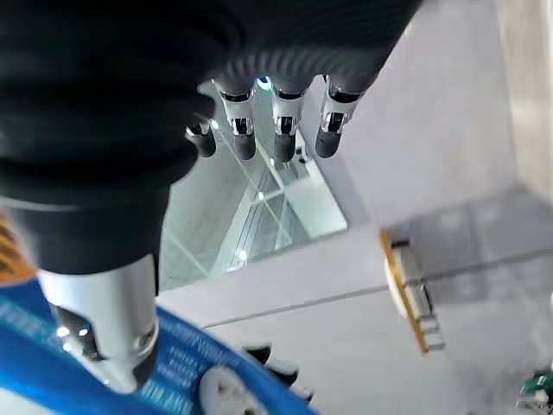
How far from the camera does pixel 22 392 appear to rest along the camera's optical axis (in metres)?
0.119

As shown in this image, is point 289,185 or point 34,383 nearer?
point 34,383

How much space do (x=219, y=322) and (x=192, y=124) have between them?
41.33 inches

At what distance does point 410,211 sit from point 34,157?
0.641 m

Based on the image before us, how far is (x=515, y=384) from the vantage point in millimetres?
842

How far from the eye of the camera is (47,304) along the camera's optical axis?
140 millimetres

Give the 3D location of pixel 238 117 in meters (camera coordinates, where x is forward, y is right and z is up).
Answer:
(0.166, -0.015, 0.062)

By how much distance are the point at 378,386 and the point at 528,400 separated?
45.3 centimetres

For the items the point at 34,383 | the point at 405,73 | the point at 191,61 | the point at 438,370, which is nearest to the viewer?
the point at 191,61

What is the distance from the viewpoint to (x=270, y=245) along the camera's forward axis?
0.728 meters

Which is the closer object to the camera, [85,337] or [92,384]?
[85,337]

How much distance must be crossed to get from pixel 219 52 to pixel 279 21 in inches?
0.64

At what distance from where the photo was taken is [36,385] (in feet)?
0.394

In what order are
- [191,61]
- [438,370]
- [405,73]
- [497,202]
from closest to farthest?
[191,61] → [405,73] → [497,202] → [438,370]

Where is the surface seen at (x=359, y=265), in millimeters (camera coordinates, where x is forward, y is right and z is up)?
(703, 250, -118)

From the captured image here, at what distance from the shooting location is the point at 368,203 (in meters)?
0.594

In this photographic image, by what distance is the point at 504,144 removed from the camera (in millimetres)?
467

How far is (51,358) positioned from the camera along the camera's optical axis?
0.418ft

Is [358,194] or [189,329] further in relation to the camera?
[358,194]

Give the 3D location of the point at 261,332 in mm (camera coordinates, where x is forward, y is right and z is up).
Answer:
(1002, -4, -412)

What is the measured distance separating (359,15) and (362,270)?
27.83 inches

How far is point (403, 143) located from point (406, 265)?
23.9 centimetres

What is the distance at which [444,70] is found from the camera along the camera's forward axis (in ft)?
1.402
